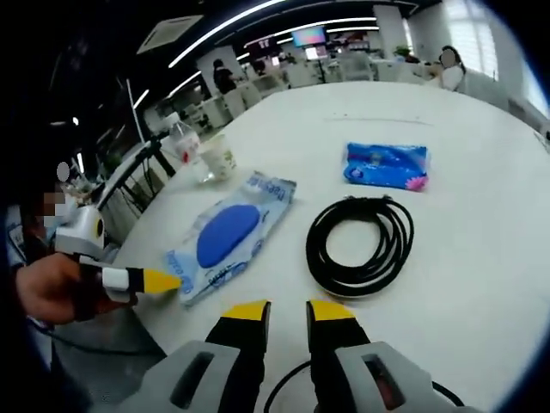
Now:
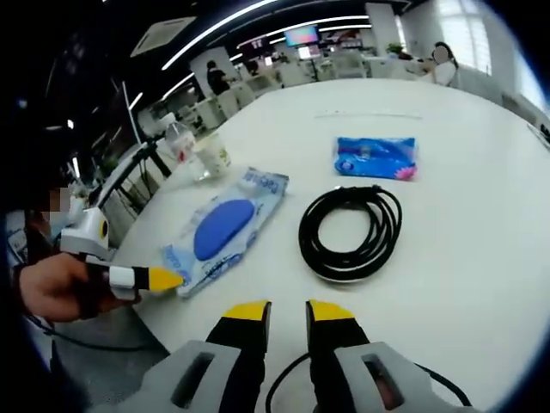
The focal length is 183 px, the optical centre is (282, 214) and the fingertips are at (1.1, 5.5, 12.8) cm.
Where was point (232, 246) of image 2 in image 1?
[236, 254]
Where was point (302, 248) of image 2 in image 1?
[308, 260]
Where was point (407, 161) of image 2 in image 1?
[418, 170]
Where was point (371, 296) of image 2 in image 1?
[379, 310]
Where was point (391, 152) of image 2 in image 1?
[402, 161]
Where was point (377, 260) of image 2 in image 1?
[386, 277]
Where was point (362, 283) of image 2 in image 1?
[370, 299]
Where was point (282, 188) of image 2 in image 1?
[289, 195]
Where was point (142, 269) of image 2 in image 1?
[136, 270]
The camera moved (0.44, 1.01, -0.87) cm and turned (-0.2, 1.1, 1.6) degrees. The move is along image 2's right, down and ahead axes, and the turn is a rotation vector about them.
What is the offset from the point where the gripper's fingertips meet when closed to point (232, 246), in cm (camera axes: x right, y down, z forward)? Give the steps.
Match in image 1: (236, 254)
Lens distortion: small
With the camera's turn undone = (236, 254) rotated by (0.2, -1.1, -1.6) degrees = (233, 255)
Shift in y = 255 - 246 = 9 px, too small to triangulate
Estimated depth ≈ 22.7 cm
Right of the camera ≈ -6.5 cm
Down from the camera ≈ 4.2 cm
Offset = (right, down, depth) - fingertips = (-6.5, 4.2, 22.7) - (1.1, 5.5, 12.8) = (-7.6, -1.3, 9.9) cm
Between the fingers? no
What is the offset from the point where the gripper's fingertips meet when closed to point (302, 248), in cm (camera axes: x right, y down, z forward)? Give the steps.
Match in image 1: (308, 260)
Lens distortion: too large to triangulate
Estimated depth ≈ 18.4 cm
Right of the camera = (x - centre x) × depth / focal length = (302 - 282) × 18.4 / 183 = 2.0 cm
Down from the camera = (y - centre y) × depth / focal length = (248 - 214) × 18.4 / 183 = 3.4 cm
Offset = (right, down, depth) - fingertips = (2.0, 3.4, 18.4) - (1.1, 5.5, 12.8) = (0.9, -2.1, 5.6) cm
Between the fingers? no
